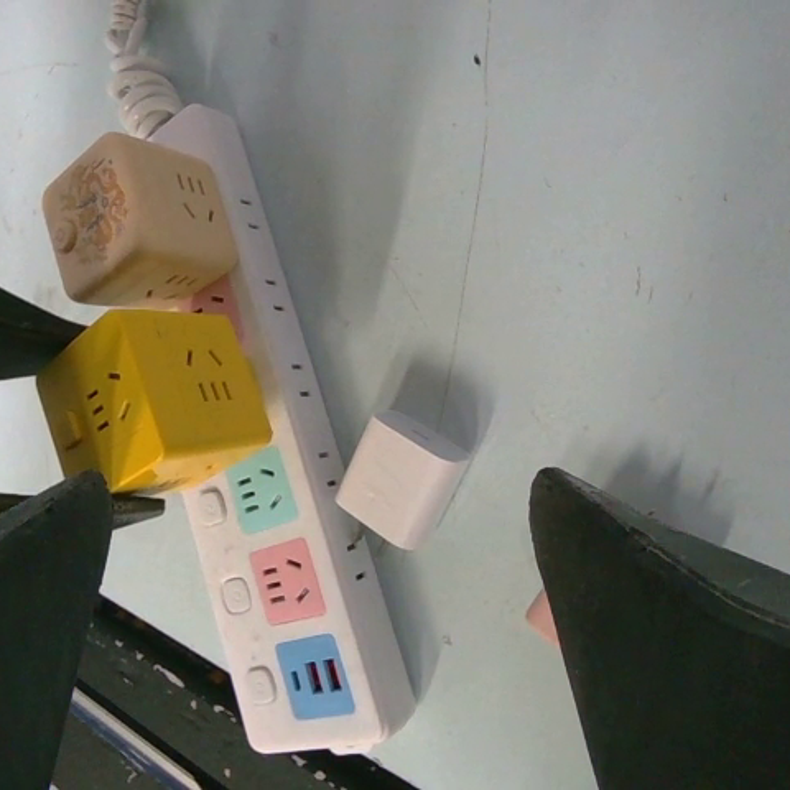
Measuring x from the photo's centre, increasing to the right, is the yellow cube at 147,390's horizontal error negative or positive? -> Negative
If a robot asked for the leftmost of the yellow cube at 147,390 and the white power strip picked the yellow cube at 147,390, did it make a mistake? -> No
